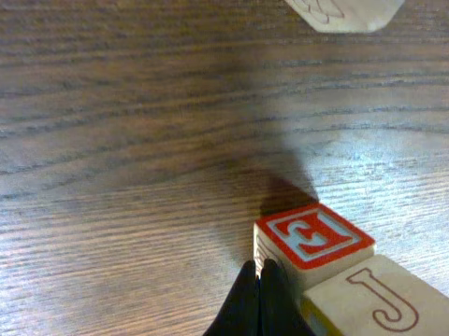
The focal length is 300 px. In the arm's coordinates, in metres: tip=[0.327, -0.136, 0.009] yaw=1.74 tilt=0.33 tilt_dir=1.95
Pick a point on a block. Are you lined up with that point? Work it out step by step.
Block: at (375, 301)
Where the gripper would land: (242, 239)
Gap right in the image ≈ 0.023 m
Gap up in the image ≈ 0.006 m (as if seen from straight overhead; perspective puts the point's pixel below the landing spot)
Image right, in the arm's axes = (cos(yaw), sin(yaw)) = (cos(1.74), sin(1.74)) = (-0.168, 0.986)
Image up, in the arm's axes = (-sin(yaw), cos(yaw)) = (-0.986, -0.168)
Move = gap right × image right + gap up × image up = 0.023 × (-0.168, 0.986) + 0.006 × (-0.986, -0.168) = (-0.010, 0.022) m
New position = tip + move = (0.327, -0.136) + (-0.010, 0.022) = (0.317, -0.114) m
Distance to move = √((-0.010)² + 0.022²) = 0.024 m
Lined up (within 0.02 m)? 0.024 ≥ 0.02, so no
